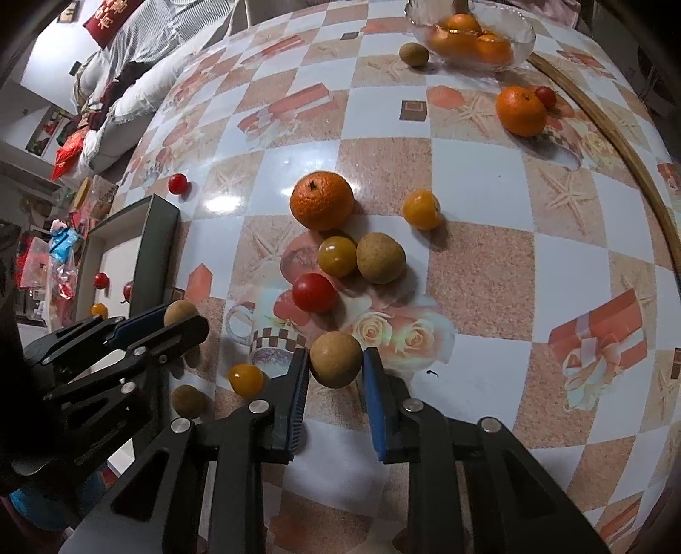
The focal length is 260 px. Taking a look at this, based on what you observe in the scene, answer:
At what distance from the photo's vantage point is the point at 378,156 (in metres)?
0.158

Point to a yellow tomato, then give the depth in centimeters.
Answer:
[336,256], 13.5 centimeters

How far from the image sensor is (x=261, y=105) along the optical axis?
8.17 inches

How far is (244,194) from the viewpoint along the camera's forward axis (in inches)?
7.43

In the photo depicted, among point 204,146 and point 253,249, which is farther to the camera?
point 204,146

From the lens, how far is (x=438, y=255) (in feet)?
0.447

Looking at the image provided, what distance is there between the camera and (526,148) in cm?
12.5

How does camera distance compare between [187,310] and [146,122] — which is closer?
[187,310]

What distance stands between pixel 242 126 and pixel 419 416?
0.884ft

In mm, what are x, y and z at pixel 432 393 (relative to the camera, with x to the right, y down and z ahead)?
(52, 55, 125)

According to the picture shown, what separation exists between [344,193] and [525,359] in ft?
0.446

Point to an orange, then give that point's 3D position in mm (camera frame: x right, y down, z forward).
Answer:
[520,110], at (119, -116, 104)

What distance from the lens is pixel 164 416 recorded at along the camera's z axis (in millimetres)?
183

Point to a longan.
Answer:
[414,54]

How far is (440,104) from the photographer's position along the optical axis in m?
0.149

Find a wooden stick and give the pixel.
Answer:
(613, 137)

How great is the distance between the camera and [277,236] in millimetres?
171

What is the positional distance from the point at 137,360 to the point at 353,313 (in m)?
0.117

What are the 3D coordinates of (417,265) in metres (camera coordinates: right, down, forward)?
(0.046, -0.014, 0.139)

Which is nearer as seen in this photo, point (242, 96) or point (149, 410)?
point (149, 410)

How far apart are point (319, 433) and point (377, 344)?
65 millimetres

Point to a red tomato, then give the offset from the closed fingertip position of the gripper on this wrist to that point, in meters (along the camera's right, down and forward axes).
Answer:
[177, 182], offset (-0.154, -0.142, 0.077)
